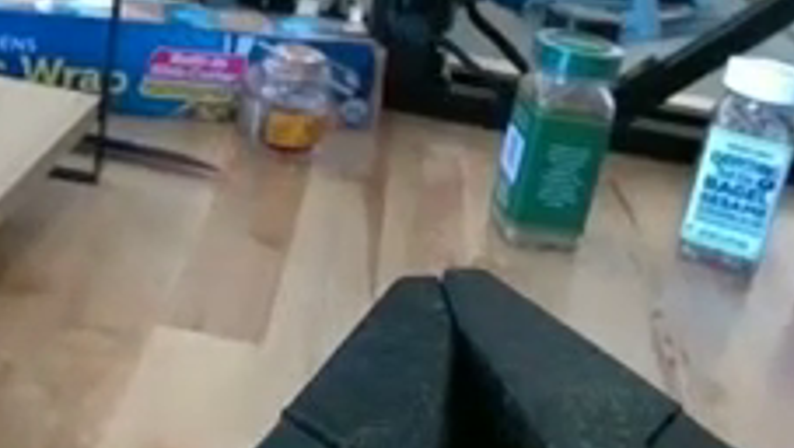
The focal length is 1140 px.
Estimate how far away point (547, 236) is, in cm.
59.5
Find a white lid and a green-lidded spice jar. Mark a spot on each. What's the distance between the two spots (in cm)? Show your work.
White lid: pixel (774, 82), depth ≈ 58.0 cm
Green-lidded spice jar: pixel (564, 103), depth ≈ 56.9 cm
Difference across the image ≈ 11.1 cm
Depth difference = 58.0 − 56.9 = 1.1 cm
Straight-line distance = √(difference across the image² + depth difference²) = √(11.1² + 1.1²) = 11.2 cm
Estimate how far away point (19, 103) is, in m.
0.540
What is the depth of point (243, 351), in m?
0.451
